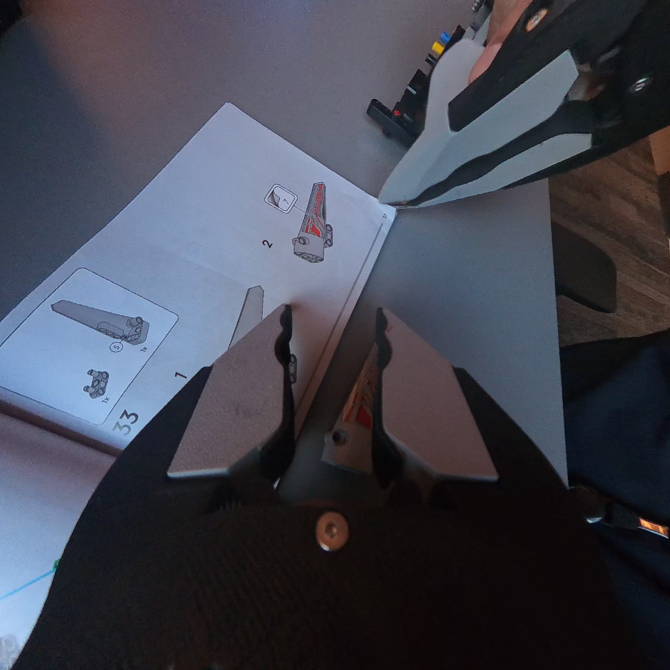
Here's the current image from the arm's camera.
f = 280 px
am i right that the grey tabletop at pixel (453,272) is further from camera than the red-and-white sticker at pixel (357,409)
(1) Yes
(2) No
1
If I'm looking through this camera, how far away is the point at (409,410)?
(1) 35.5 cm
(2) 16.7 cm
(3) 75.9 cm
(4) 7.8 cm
4
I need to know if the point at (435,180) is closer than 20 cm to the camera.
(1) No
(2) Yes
2
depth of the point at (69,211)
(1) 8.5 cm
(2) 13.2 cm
2
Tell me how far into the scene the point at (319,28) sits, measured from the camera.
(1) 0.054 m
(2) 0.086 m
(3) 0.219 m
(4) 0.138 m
3
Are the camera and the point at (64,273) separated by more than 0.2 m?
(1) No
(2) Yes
1
